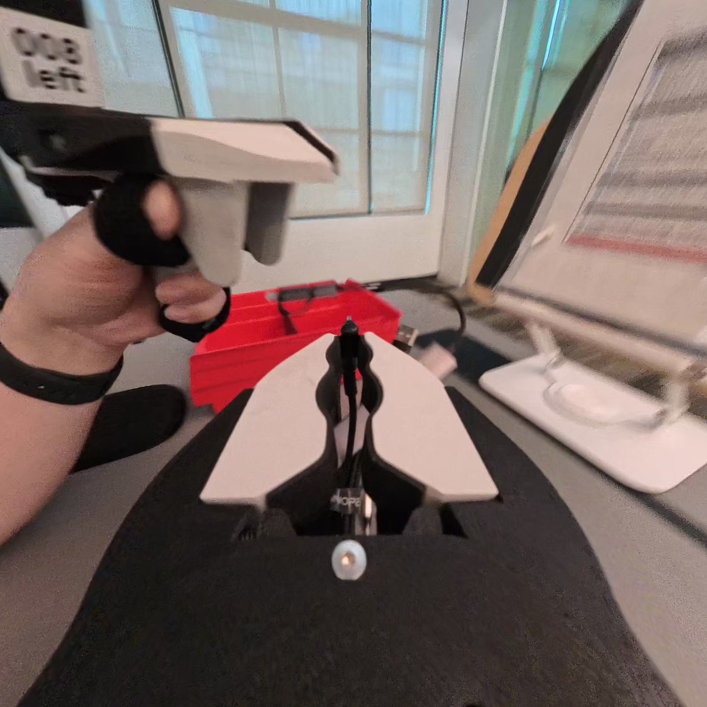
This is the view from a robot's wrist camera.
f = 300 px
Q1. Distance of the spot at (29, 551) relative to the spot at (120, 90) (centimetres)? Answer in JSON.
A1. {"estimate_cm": 290.4}

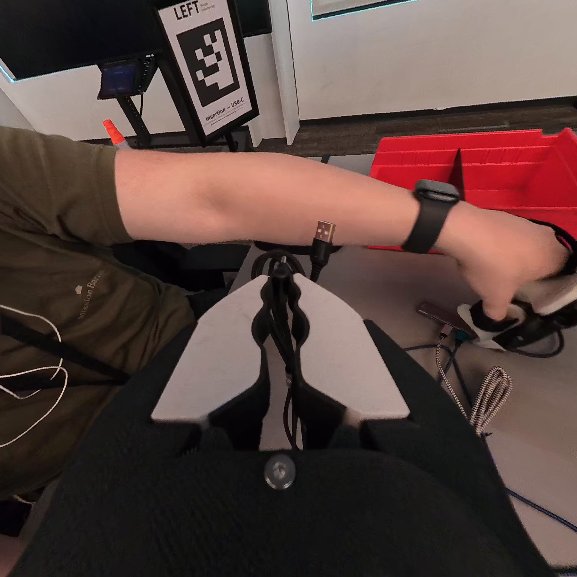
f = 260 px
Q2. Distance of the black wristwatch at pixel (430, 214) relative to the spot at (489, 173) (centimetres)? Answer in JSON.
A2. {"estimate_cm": 40.0}

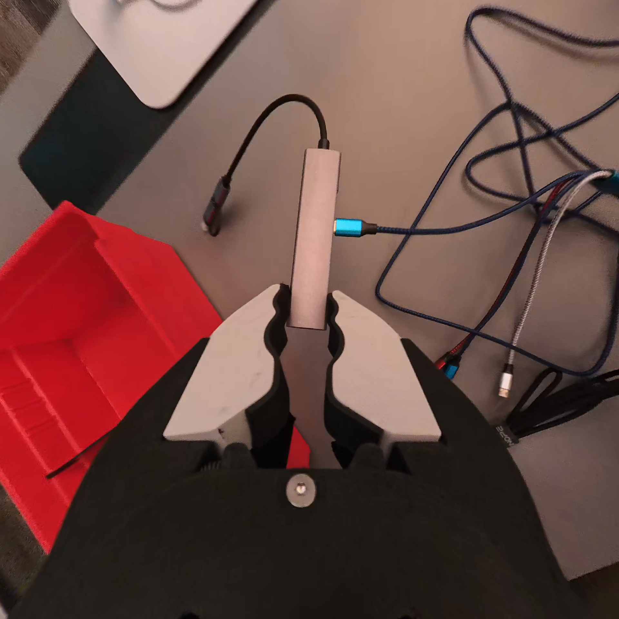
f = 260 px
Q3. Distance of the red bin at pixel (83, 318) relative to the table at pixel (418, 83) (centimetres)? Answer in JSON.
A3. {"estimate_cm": 40.9}

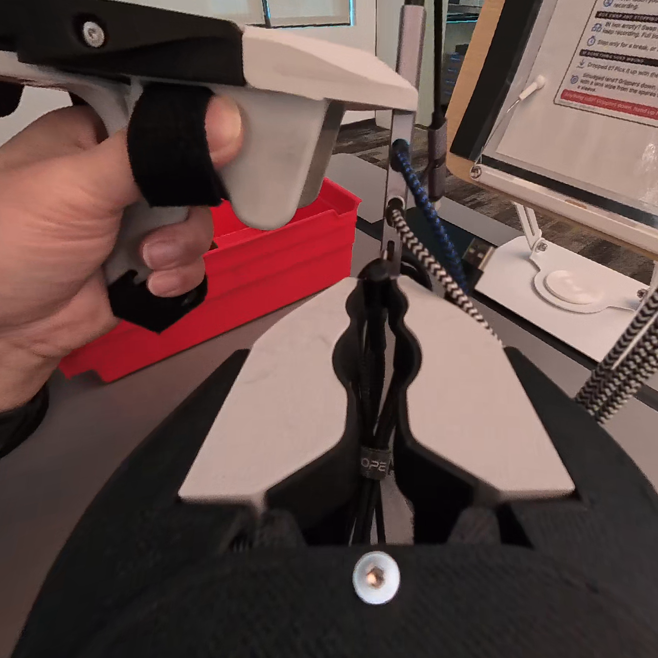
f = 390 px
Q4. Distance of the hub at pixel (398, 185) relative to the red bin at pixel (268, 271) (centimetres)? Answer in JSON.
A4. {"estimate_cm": 27.1}

